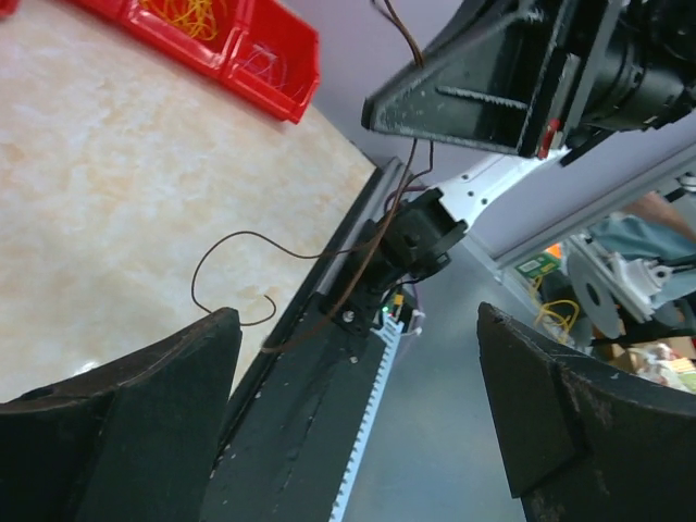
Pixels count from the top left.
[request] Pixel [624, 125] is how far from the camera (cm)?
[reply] 26.4
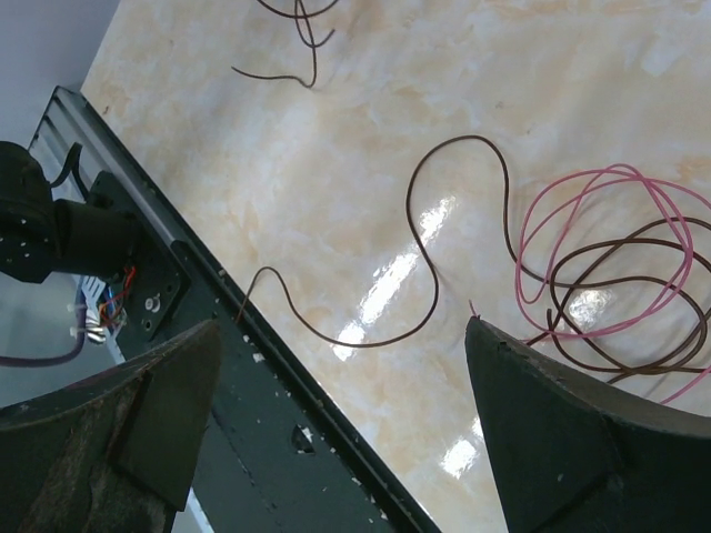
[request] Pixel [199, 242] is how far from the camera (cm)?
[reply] 36.3
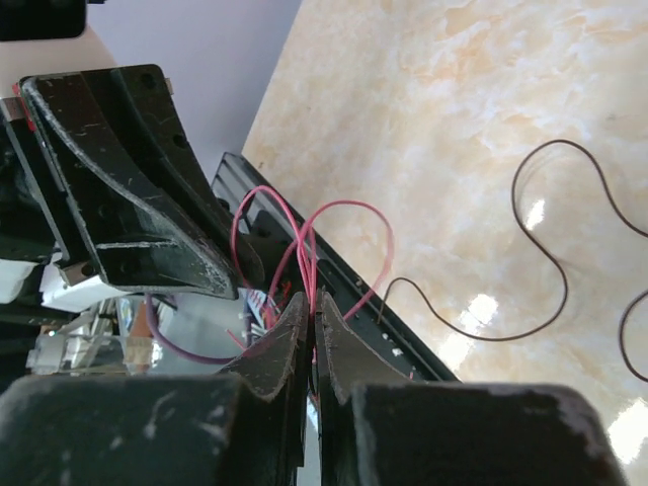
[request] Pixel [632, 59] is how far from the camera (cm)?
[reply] 23.5
